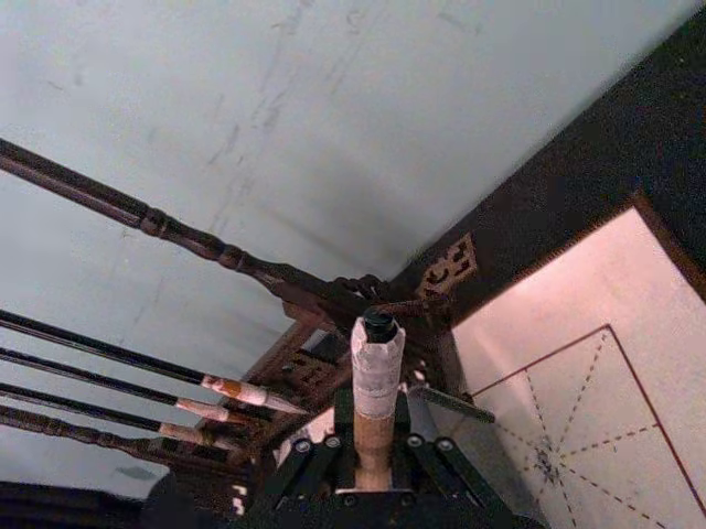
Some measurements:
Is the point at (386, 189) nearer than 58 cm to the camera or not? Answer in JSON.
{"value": true}
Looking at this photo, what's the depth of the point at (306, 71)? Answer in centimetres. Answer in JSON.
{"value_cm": 27}
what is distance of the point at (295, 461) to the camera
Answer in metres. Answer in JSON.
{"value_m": 0.14}
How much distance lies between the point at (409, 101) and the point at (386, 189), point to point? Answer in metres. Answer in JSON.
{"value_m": 0.07}
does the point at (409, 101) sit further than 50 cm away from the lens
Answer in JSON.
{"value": false}
